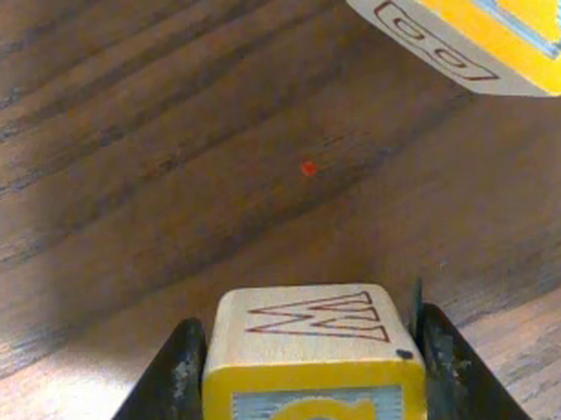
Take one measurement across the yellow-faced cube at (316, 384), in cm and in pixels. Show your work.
Actual size ≈ 2.9 cm
Endpoints: (204, 384), (424, 384)
Size in the image = 424 - 204 = 220 px
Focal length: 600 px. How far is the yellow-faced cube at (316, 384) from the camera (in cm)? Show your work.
Depth = focal length × actual size / size in the image = 600 × 2.9 / 220 = 7.9 cm
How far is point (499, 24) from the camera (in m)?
0.073
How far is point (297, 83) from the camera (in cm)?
10.3
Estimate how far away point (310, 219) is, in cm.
10.5
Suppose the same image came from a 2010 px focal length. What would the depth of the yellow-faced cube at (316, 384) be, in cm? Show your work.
Depth = focal length × actual size / size in the image = 2010 × 2.9 / 220 = 26.5 cm
